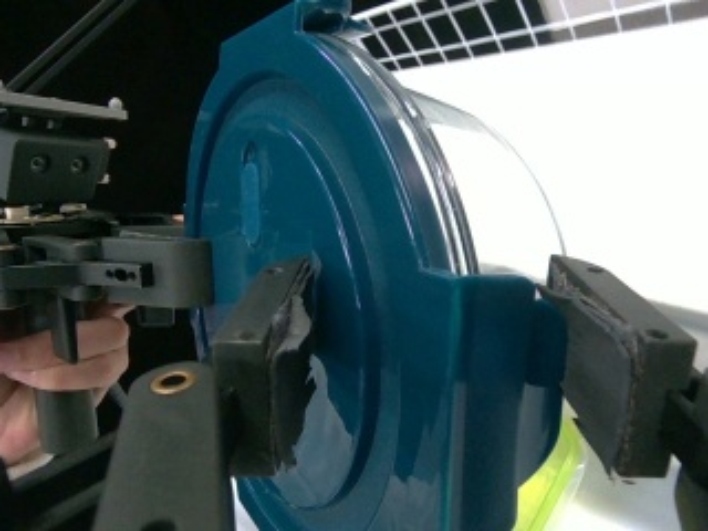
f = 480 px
**Question:** If you measured from the camera, would the container at (341, 222) or pixel (682, 251) be closer?
**Answer:** the container at (341, 222)

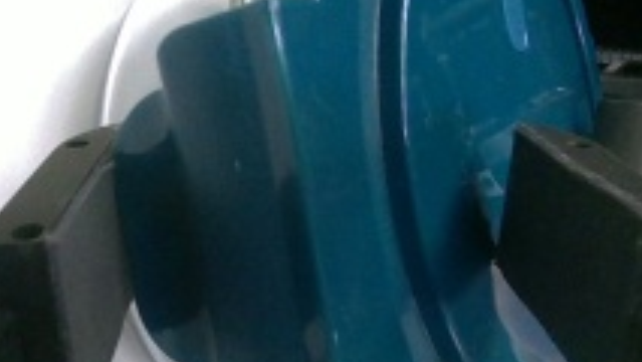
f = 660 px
**Question:** If you measured from the camera, would pixel (43, 273) or pixel (149, 309) be closer?
**Answer:** pixel (43, 273)

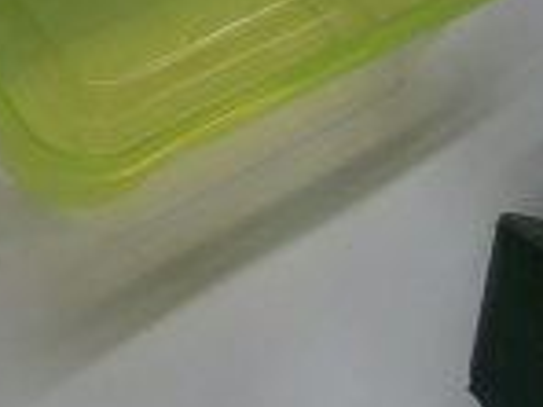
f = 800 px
**Question:** If you measured from the camera, would pixel (401, 287) or pixel (229, 86) be closer?
**Answer:** pixel (229, 86)

